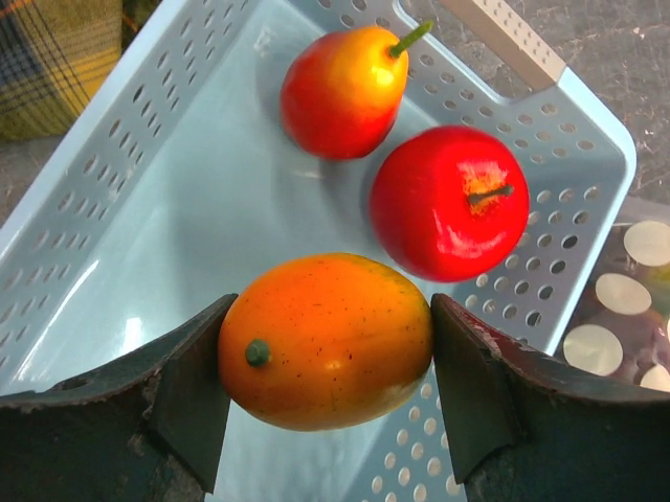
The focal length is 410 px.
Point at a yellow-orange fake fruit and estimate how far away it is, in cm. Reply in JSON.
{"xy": [327, 339], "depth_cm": 10.4}
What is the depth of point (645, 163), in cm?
32.5
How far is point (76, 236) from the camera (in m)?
0.168
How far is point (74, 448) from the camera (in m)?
0.055
